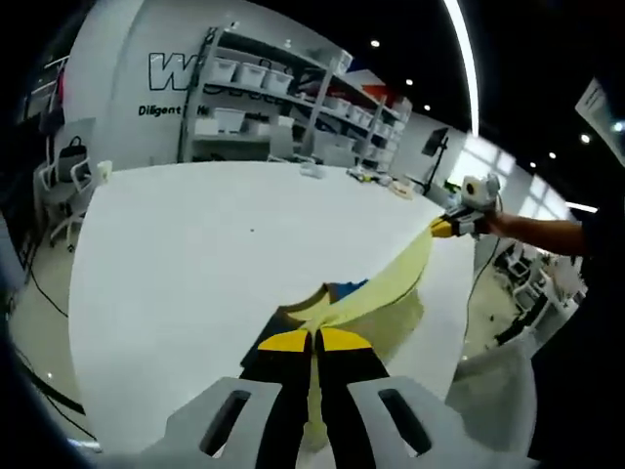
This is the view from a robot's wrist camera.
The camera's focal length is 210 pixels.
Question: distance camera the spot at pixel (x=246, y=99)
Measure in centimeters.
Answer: about 216.6 cm

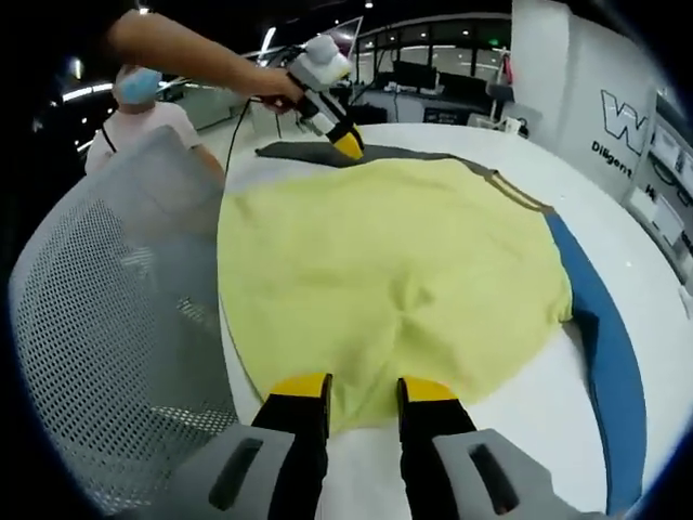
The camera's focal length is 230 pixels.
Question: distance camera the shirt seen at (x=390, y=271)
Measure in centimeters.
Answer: about 18.0 cm

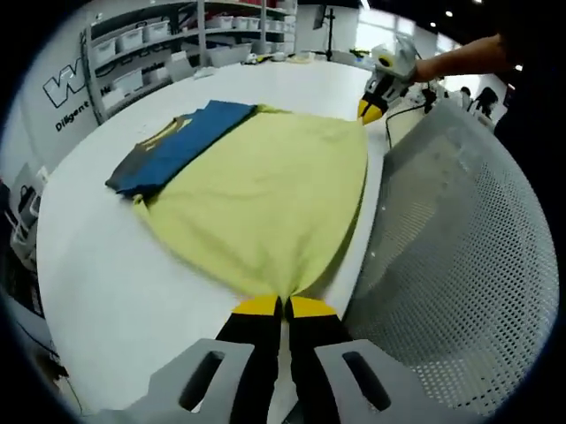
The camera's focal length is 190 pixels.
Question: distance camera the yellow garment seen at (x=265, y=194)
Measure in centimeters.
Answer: about 21.8 cm

